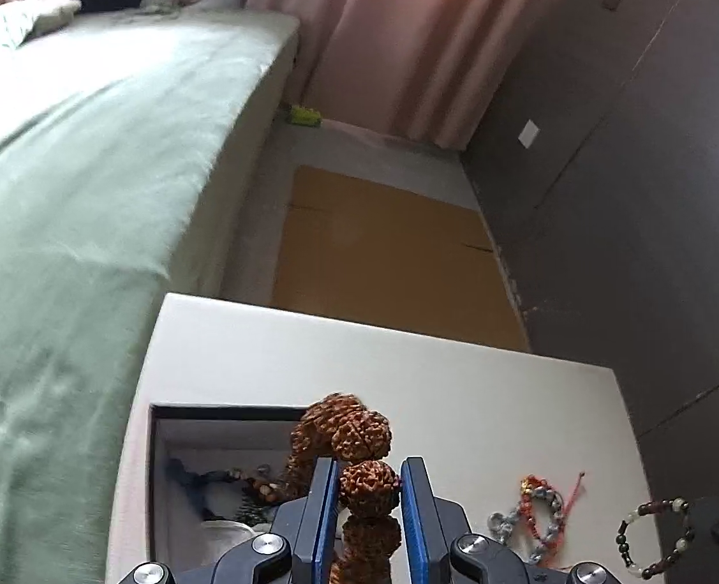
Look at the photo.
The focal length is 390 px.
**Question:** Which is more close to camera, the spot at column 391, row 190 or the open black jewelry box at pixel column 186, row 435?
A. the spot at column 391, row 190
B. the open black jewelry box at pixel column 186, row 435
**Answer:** B. the open black jewelry box at pixel column 186, row 435

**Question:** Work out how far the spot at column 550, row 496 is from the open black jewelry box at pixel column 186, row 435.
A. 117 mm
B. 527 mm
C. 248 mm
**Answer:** C. 248 mm

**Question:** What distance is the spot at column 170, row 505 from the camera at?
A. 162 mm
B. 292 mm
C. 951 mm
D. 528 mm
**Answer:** A. 162 mm

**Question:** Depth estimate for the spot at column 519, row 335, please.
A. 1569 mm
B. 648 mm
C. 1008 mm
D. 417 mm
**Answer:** C. 1008 mm

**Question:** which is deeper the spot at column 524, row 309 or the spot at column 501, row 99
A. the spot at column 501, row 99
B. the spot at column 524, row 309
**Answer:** A. the spot at column 501, row 99

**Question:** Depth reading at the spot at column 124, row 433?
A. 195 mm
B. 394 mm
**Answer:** A. 195 mm

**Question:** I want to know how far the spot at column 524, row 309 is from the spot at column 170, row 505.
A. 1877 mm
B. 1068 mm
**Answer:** B. 1068 mm

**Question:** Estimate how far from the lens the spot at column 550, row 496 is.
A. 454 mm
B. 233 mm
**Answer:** B. 233 mm

